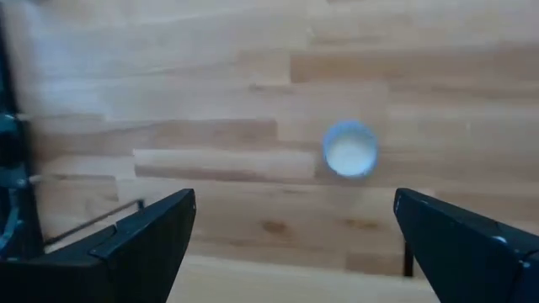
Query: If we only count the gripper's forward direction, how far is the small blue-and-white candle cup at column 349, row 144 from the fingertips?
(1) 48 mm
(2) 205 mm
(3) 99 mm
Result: (2)
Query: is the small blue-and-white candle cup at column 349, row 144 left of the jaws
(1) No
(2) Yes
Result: (1)
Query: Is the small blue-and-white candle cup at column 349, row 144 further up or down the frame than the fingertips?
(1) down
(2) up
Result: (2)
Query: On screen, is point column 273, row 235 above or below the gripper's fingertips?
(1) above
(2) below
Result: (2)
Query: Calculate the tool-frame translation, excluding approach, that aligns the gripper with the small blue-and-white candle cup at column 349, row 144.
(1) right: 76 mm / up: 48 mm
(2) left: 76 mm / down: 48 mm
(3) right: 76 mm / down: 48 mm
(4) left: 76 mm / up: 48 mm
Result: (3)
